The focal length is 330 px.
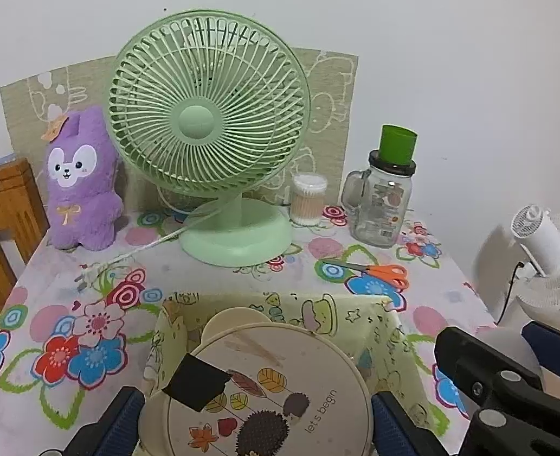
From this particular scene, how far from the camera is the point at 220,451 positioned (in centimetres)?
8.6

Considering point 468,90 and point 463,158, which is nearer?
point 468,90

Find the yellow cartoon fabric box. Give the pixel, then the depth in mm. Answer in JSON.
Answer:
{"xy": [383, 334], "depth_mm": 266}

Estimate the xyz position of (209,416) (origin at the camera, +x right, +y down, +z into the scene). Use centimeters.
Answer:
(-2.3, 6.1, 9.5)

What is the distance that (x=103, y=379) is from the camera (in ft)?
0.922

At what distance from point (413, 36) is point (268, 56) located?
361 mm

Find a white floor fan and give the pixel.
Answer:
(559, 264)

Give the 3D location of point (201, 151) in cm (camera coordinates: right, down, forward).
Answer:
(-7.7, -8.0, 32.5)

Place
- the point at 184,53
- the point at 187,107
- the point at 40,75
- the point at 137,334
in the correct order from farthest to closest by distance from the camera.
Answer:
the point at 40,75, the point at 137,334, the point at 187,107, the point at 184,53

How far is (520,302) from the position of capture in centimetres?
64.0

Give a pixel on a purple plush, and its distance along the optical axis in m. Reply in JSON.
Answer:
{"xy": [81, 182], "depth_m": 0.424}

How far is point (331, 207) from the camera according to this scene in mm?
619

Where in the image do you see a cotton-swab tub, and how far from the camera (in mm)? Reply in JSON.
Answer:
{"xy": [308, 198], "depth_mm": 528}

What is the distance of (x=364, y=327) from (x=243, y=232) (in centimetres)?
24.8

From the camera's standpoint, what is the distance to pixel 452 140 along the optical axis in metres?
0.601

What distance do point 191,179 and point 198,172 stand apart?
12mm

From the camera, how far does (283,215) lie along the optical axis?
575 millimetres

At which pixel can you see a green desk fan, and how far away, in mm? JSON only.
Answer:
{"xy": [208, 139], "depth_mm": 315}

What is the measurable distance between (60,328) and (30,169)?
12.64 inches

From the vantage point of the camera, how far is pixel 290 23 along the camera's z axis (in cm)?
45.1

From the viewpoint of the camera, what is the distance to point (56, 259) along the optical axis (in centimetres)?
44.4
